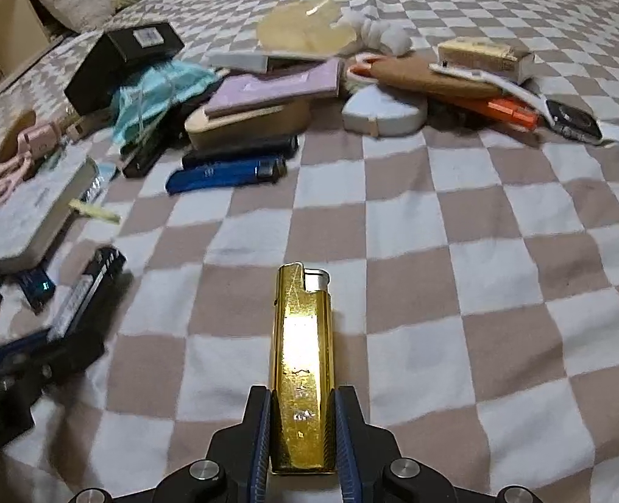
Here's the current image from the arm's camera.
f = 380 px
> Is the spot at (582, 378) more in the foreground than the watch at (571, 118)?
yep
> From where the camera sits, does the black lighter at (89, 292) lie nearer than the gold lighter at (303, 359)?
nope
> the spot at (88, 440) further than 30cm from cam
nope
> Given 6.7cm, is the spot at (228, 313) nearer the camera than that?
nope
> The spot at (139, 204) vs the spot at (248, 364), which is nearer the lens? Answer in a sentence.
The spot at (248, 364) is nearer.
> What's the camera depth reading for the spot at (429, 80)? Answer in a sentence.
The camera is 21.2cm from the spot at (429, 80).
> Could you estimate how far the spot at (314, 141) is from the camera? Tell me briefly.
Roughly 24.4cm from the viewpoint.
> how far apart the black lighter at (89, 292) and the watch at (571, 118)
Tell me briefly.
approx 32.0cm
